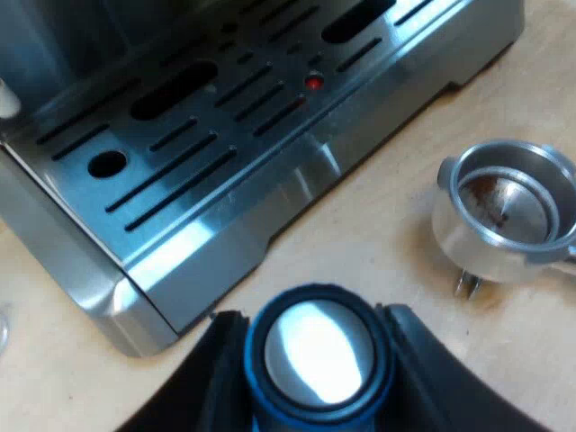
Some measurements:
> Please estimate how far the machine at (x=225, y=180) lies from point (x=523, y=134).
Approx. 19.1 centimeters
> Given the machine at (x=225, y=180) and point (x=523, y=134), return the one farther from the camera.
Point (x=523, y=134)
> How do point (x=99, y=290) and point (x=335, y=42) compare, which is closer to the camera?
Point (x=99, y=290)
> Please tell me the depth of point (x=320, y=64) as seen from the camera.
Approx. 30.1 centimeters
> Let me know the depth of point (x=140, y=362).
Approx. 27.2 centimeters
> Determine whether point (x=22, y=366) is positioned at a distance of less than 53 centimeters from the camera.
Yes
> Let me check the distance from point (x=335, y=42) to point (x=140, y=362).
Approx. 20.6 centimeters
